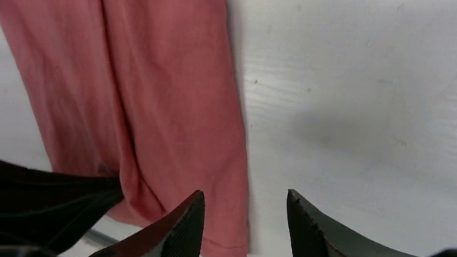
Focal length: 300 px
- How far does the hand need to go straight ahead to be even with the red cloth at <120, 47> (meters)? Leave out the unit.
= 0.106
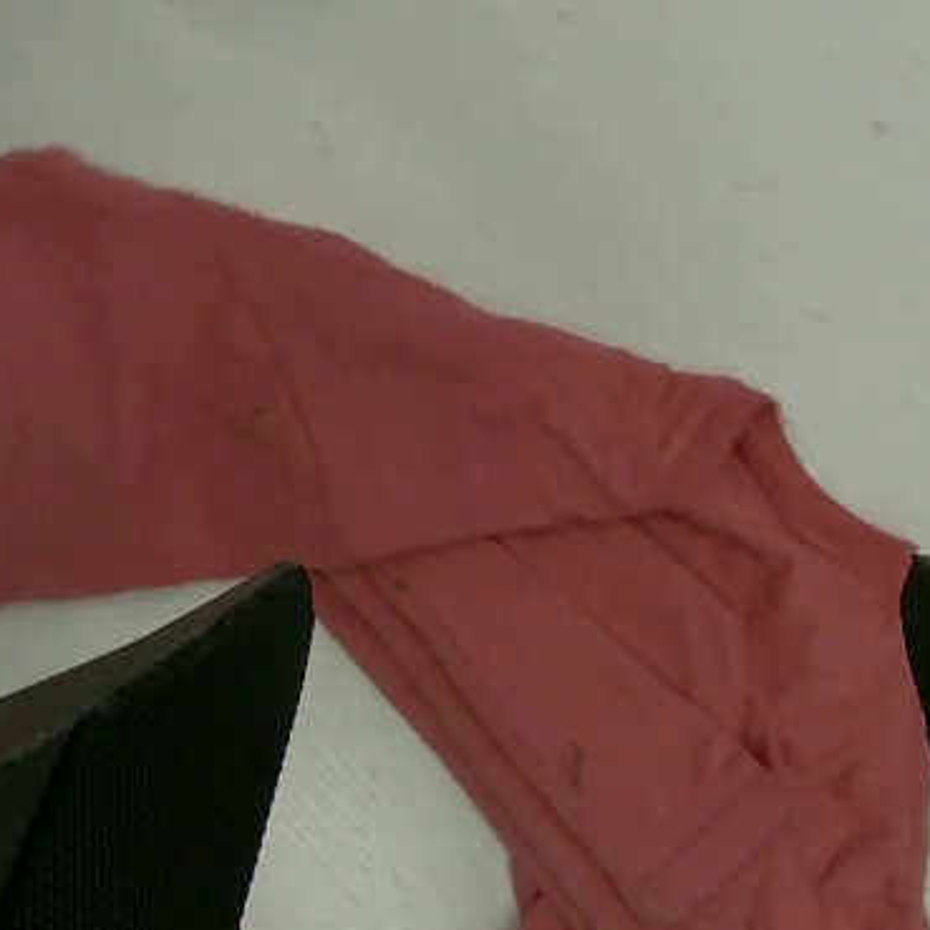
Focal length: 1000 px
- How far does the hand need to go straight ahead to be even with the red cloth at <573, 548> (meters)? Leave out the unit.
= 0.163
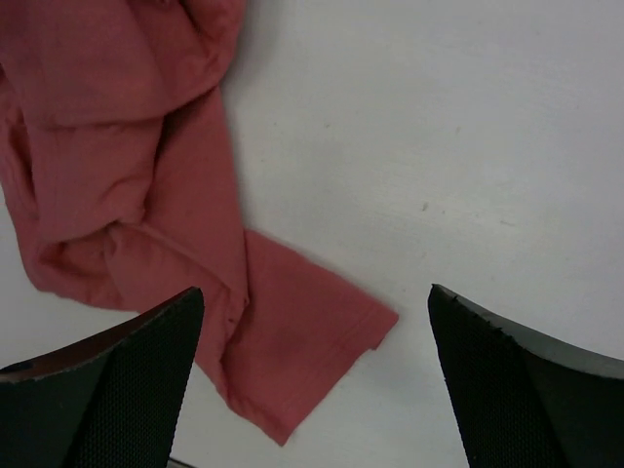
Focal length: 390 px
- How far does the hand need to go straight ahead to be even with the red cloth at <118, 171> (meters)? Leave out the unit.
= 0.153
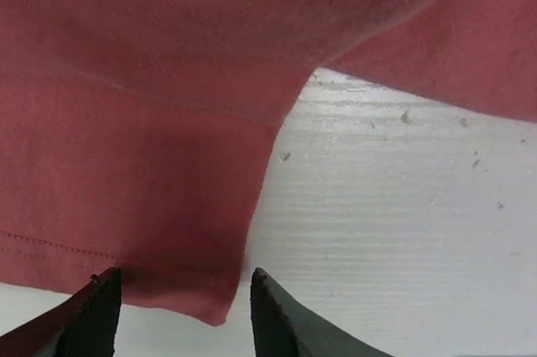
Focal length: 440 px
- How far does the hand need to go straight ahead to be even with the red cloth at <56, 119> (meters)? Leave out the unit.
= 0.027
